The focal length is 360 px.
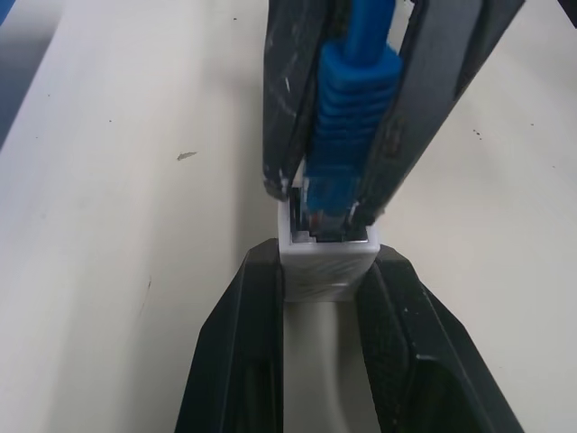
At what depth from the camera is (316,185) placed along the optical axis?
0.063m

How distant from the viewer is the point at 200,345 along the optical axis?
62 millimetres

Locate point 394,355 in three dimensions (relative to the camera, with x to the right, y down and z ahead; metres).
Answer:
(0.019, 0.025, 0.063)

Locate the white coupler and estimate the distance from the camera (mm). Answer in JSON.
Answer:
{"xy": [325, 254], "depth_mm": 73}

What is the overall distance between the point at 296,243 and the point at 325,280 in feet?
0.047

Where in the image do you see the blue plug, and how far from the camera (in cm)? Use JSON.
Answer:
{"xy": [343, 159], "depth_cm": 5.8}

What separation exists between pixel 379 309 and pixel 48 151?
0.121 meters

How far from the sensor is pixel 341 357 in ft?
0.287

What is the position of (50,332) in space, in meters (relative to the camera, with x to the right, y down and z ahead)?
(-0.062, 0.030, 0.091)

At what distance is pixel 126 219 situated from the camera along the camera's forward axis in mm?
109

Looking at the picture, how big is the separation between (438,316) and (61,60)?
0.170 meters

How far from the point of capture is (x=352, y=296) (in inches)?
3.60

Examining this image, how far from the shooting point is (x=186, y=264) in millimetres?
101

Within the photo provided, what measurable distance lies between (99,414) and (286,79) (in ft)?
0.278

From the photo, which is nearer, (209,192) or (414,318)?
(414,318)

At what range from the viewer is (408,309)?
0.214 feet

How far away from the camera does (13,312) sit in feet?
0.306

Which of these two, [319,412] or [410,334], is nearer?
[410,334]

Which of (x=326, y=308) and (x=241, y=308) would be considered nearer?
(x=241, y=308)
